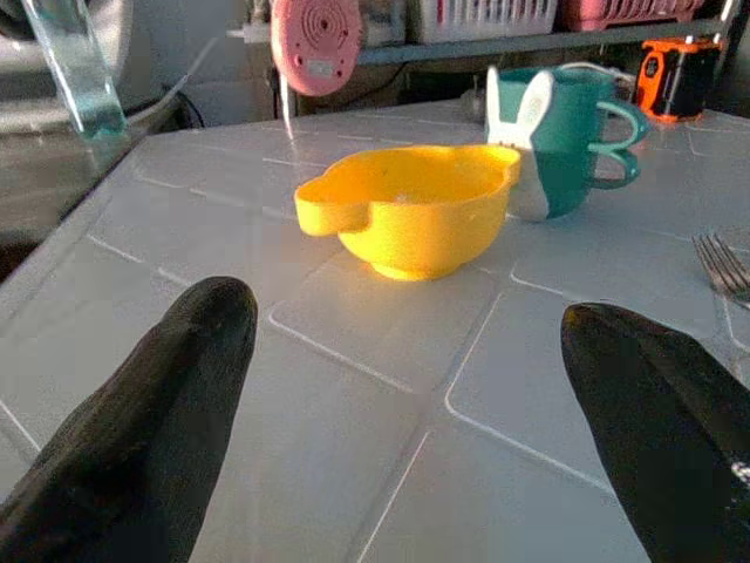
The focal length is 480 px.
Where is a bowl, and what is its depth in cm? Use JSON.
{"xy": [408, 216], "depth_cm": 23.6}
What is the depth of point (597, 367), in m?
0.087
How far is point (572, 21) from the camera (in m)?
0.761
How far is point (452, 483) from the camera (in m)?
0.165
